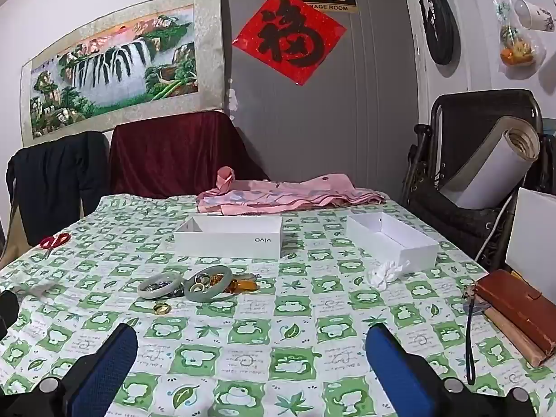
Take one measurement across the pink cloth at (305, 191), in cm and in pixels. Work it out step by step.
Actual span ≈ 52.2 cm
Edges: (206, 191), (373, 191)
Apparent span = 373 - 206 = 167 px
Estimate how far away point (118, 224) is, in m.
0.69
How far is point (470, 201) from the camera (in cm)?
52.9
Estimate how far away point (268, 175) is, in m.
1.07
